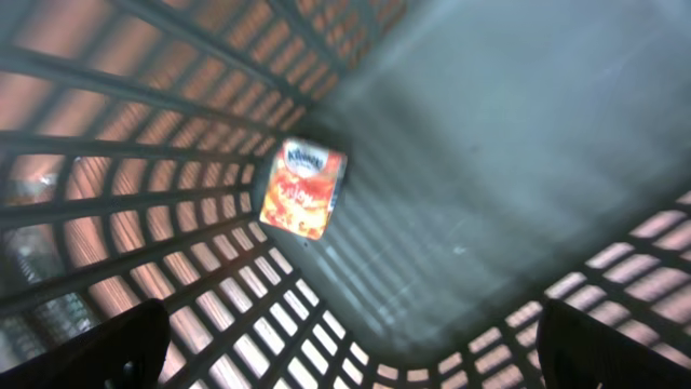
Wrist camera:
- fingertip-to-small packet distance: 8 inches
